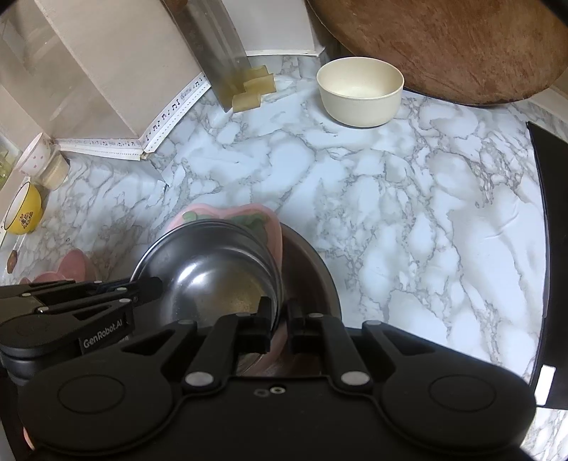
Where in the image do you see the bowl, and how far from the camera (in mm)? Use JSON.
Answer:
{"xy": [213, 273], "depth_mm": 170}

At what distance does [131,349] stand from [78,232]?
1.293 ft

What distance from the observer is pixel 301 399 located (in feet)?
0.163

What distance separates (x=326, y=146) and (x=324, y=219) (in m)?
0.102

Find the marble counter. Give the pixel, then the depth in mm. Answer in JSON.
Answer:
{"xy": [408, 213], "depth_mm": 227}

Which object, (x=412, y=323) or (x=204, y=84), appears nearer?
(x=412, y=323)

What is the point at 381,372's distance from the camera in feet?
0.211

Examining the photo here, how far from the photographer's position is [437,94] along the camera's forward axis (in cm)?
28.7

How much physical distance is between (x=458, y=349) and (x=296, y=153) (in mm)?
264

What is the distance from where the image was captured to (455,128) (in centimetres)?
26.4

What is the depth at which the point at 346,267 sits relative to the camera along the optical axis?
8.54 inches

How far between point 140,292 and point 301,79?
382mm

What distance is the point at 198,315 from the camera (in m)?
0.168

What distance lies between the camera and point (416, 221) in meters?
0.221

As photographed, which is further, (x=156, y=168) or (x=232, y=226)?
(x=156, y=168)

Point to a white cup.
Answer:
(37, 156)

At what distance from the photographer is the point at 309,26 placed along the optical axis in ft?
0.906

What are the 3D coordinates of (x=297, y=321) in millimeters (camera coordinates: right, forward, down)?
(7, 100, 33)

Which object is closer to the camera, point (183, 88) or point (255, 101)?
point (183, 88)

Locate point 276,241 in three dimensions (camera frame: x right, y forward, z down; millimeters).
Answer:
(-2, 153, 2)

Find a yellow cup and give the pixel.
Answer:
[25,213]
